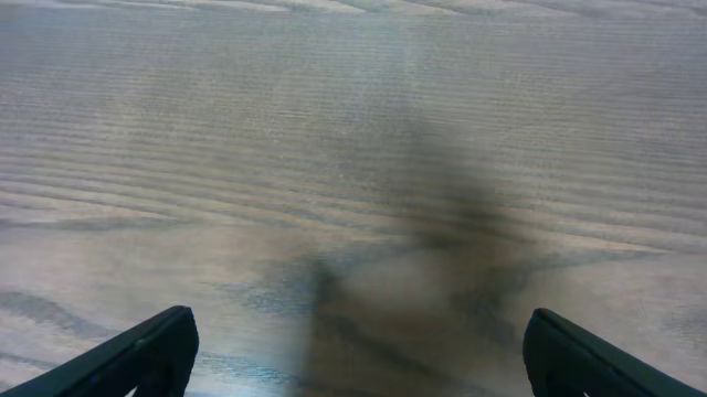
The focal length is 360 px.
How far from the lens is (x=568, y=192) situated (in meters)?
0.20

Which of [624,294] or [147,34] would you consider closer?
[624,294]

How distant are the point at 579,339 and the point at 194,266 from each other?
0.590 ft

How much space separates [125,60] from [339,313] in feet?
0.81

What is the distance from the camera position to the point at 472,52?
25.0 centimetres

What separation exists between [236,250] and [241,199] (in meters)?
0.03

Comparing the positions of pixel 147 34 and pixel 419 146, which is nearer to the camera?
pixel 419 146

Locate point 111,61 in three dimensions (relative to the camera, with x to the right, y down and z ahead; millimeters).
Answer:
(-184, -104, 266)

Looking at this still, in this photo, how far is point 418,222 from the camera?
0.648 feet

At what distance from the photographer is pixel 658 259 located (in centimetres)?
18.1

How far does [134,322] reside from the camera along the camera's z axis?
0.599 feet

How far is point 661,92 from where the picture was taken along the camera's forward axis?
227mm

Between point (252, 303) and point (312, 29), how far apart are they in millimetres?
202

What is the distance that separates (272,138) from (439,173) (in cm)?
10.6

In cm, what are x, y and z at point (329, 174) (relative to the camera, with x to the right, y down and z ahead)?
(-1.6, -1.5, 21.4)

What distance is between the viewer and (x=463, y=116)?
0.23 meters

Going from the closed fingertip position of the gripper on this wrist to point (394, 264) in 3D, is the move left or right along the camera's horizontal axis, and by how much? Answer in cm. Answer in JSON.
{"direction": "right", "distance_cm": 2.1}

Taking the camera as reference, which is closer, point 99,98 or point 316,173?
point 316,173

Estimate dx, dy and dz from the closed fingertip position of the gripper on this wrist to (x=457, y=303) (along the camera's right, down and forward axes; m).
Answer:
(0.051, 0.018, 0.082)

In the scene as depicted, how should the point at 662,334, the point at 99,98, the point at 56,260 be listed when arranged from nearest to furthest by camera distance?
the point at 662,334 → the point at 56,260 → the point at 99,98

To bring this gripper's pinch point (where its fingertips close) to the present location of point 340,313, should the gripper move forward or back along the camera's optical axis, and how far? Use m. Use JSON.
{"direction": "forward", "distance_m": 0.084}

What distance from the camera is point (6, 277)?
0.20 meters

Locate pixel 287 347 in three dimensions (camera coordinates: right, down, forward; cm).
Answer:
(-3.3, 7.2, 17.3)

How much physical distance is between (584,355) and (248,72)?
0.25 metres

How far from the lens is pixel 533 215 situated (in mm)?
195

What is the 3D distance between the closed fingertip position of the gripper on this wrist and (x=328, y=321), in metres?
0.09

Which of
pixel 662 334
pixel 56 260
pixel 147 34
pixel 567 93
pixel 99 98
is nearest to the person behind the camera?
pixel 662 334
